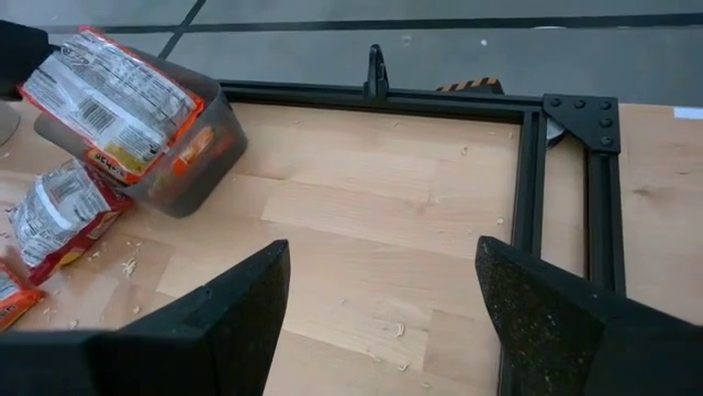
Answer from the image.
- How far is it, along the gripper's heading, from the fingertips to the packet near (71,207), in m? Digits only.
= 0.249
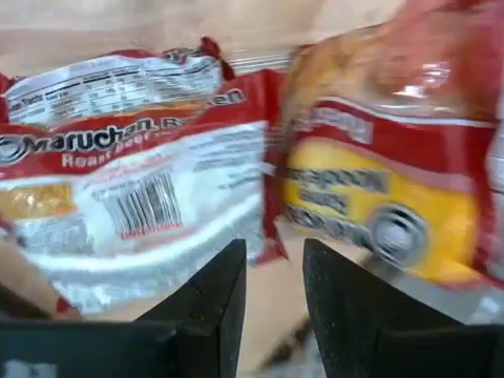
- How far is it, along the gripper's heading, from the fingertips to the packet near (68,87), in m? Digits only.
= 0.091
